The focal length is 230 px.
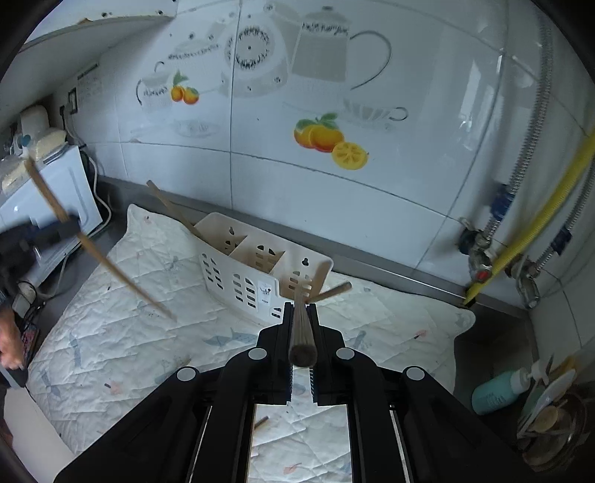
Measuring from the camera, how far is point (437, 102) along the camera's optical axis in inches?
7.11

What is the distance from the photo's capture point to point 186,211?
402 mm

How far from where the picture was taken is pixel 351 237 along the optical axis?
0.348 meters

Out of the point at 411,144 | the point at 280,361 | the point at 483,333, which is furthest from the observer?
the point at 483,333

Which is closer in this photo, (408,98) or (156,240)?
(408,98)

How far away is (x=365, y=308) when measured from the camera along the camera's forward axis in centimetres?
37.7

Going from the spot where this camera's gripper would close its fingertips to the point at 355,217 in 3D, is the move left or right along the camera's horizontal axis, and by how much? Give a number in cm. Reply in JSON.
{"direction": "right", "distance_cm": 8.4}

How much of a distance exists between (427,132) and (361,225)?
6.53 inches

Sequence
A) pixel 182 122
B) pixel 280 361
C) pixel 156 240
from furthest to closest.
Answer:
pixel 156 240 > pixel 182 122 > pixel 280 361

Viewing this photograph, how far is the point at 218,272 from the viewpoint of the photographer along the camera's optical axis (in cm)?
31.6

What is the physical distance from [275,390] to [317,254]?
0.239 metres

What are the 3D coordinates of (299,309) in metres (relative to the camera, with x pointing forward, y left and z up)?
(0.115, -0.001, -0.029)

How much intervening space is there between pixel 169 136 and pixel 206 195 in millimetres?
139

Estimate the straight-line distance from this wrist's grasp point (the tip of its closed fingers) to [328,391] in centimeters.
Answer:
6.5

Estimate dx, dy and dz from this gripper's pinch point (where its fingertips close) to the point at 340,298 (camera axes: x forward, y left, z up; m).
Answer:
(0.261, -0.074, -0.044)

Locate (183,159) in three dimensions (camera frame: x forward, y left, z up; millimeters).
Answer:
(352, 204, 168)

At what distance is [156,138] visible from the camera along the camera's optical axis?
1.105ft

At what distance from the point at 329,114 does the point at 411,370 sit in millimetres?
272

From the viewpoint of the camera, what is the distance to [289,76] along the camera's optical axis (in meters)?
0.218

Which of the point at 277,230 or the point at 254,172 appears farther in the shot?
the point at 277,230

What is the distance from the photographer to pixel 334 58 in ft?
0.617

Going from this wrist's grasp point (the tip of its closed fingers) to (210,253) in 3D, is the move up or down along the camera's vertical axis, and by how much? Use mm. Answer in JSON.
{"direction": "up", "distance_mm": 35}

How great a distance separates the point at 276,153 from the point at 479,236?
302mm

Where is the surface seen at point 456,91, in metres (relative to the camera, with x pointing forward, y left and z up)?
(0.161, -0.180, 0.182)

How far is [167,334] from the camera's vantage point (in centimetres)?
31.9

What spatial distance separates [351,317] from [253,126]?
13.66 inches

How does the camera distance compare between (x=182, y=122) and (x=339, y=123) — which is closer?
(x=339, y=123)
